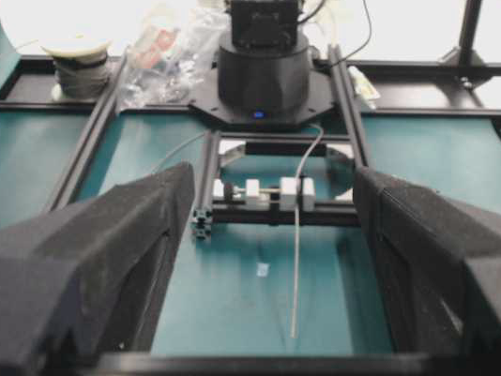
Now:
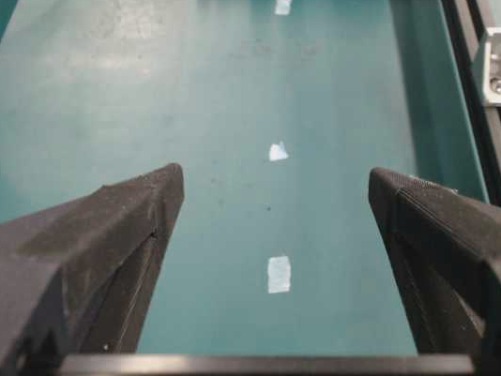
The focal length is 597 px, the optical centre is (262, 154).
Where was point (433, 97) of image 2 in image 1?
[370, 339]
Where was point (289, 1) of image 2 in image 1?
[267, 266]
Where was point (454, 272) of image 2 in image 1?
on the gripper
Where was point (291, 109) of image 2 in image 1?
[268, 349]
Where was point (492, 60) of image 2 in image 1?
hidden
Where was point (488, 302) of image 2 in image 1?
on the gripper
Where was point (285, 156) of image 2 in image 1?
out of view
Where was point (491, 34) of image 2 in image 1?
hidden
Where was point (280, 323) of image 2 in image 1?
out of view
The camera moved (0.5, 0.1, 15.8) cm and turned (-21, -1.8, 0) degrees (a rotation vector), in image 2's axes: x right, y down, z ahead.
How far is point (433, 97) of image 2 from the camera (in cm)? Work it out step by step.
In image 1: (370, 339)
Lens distortion: small
With the camera's turn undone = (370, 339) rotated by (21, 1.8, 0) degrees = (385, 115)
Parallax in x = 385 - 433 = -48 px
Pixels from centre = 385 - 262 = 123 px
Depth = (focal length * move right - pixels from centre * move ahead) / parallax = (597 * 0.5 - 123 * 15.8) / (-48) = (298.5 - 1943.4) / (-48) = -1644.9 / (-48) = 34.3 cm
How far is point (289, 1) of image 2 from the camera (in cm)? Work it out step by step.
In image 1: (267, 266)
Lens distortion: small
With the camera's turn undone = (267, 266) rotated by (21, 1.8, 0) degrees = (286, 45)
Parallax in y = 45 - 1 = 44 px
Pixels from centre = 45 - 154 = -109 px
Depth = (focal length * move down - pixels from centre * move ahead) / parallax = (597 * 0.1 - (-109) * 15.8) / 44 = (59.7 - (-1722.2)) / 44 = 1781.9 / 44 = 40.5 cm
